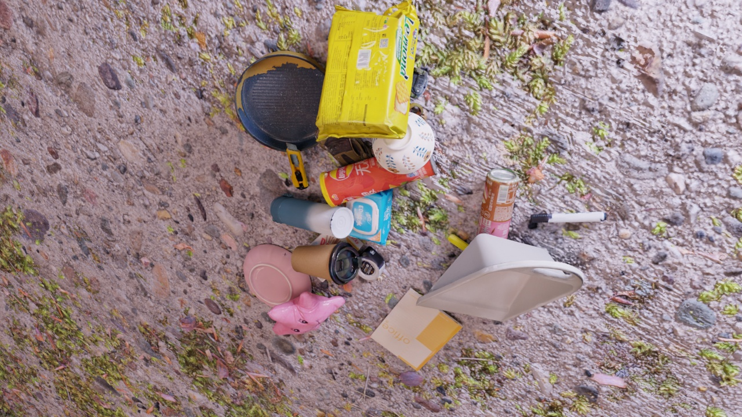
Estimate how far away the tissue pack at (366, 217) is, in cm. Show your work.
Edge pixels: (384, 190), (384, 245)
Actual size across the view ~ 11.3 cm
Apparent size = 245 - 190 = 55 px
Focal length ~ 530 px
Depth = focal length * actual size / apparent size = 530 * 11.3 / 55 = 108.9 cm
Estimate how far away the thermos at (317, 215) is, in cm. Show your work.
Edge pixels: (271, 204), (353, 226)
Actual size across the view ~ 18.1 cm
Apparent size = sqrt((353 - 271)**2 + (226 - 204)**2) = 85 px
Depth = focal length * actual size / apparent size = 530 * 18.1 / 85 = 112.9 cm
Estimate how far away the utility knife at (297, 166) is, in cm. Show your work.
Edge pixels: (290, 143), (301, 189)
Actual size across the view ~ 9.9 cm
Apparent size = sqrt((301 - 290)**2 + (189 - 143)**2) = 47 px
Depth = focal length * actual size / apparent size = 530 * 9.9 / 47 = 111.6 cm
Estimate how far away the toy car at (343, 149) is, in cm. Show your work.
Edge pixels: (319, 144), (371, 145)
Actual size across the view ~ 10.0 cm
Apparent size = sqrt((371 - 319)**2 + (145 - 144)**2) = 52 px
Depth = focal length * actual size / apparent size = 530 * 10.0 / 52 = 101.9 cm
